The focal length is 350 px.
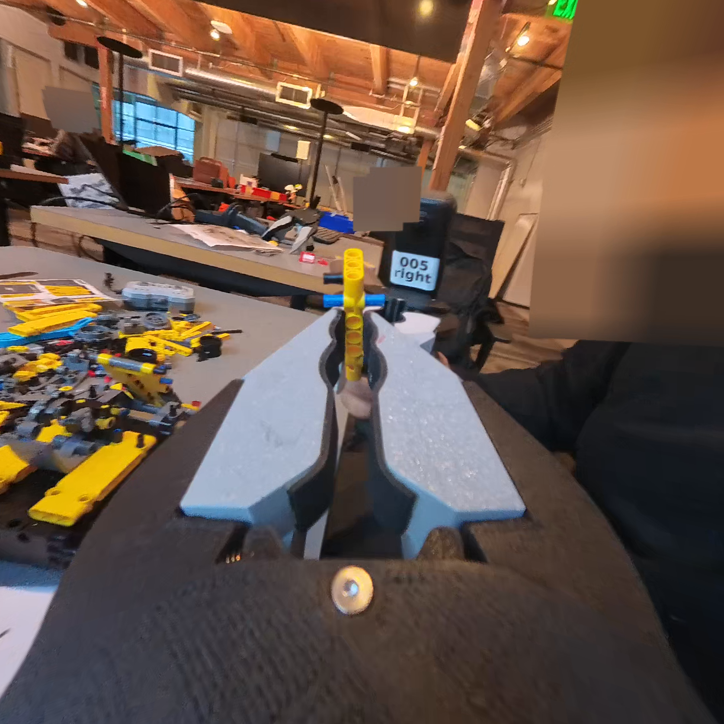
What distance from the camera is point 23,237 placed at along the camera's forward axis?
9.326 ft

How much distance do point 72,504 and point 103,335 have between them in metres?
0.30

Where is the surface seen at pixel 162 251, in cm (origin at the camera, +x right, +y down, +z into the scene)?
(-42.5, -23.7, 72.0)

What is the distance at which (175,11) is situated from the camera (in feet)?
15.32

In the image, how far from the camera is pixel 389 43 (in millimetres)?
3227

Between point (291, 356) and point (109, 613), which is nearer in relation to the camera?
point (109, 613)

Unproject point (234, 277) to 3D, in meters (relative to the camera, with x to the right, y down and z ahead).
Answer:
(-0.285, -0.193, 0.761)

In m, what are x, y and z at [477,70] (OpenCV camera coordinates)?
(1.094, -2.786, 3.210)

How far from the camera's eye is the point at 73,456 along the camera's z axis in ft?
0.70

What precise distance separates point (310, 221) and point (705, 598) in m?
0.97

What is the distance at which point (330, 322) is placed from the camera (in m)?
0.12

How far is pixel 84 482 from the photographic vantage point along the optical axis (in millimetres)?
203

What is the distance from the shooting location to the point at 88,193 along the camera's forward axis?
1.26 meters

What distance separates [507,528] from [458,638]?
0.86 inches

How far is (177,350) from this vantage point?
0.45 meters

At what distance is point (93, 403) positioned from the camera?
8.94 inches

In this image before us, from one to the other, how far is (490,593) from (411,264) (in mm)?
267

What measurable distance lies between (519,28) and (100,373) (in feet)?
19.11

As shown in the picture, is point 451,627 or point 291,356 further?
point 291,356

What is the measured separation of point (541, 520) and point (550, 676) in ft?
0.08
